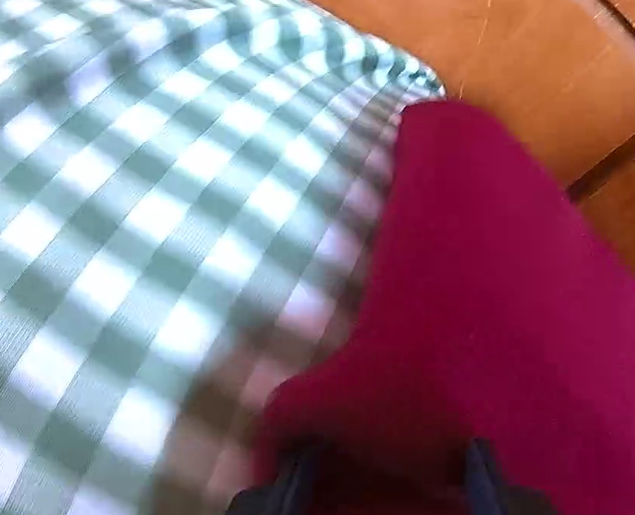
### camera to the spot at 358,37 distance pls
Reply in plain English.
It's roughly 260 millimetres from the lens.

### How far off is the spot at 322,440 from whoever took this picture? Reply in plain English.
Depth: 110 millimetres.

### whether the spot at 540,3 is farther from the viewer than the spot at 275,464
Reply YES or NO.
YES.

